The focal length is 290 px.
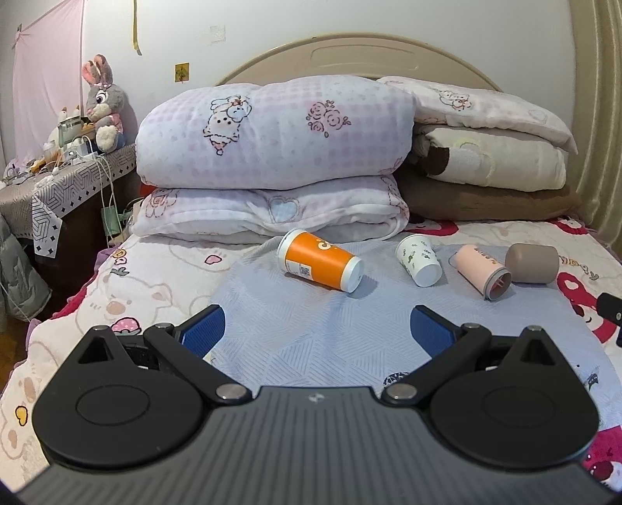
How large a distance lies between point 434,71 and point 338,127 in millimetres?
706

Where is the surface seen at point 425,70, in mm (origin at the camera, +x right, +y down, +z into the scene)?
(425, -651, 919)

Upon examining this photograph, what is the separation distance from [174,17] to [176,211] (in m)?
1.060

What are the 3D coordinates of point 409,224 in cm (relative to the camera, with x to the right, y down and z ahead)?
(25.6, -4.0, 75.8)

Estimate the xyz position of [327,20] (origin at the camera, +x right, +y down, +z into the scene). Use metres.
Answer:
(0.053, -0.870, 0.911)

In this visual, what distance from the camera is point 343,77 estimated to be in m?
0.609

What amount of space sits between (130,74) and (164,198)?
40.28 inches

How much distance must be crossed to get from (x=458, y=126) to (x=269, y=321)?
0.657m

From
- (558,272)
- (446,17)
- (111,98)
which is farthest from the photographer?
(111,98)

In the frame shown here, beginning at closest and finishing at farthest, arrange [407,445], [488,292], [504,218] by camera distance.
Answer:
1. [407,445]
2. [488,292]
3. [504,218]

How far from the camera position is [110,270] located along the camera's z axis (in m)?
0.534

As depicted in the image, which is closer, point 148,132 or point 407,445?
point 407,445

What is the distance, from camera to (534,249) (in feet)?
1.457

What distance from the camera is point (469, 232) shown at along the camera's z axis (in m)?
0.699

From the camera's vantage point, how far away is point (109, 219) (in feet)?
3.550

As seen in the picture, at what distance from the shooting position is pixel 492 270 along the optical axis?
1.395ft

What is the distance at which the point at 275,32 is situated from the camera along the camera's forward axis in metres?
0.953

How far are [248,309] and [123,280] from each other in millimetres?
314

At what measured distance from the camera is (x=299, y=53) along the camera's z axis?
935 mm

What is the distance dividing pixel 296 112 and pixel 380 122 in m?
0.171

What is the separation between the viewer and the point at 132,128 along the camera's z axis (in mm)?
1192

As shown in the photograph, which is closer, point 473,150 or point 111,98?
point 473,150

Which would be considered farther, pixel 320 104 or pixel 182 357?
pixel 320 104
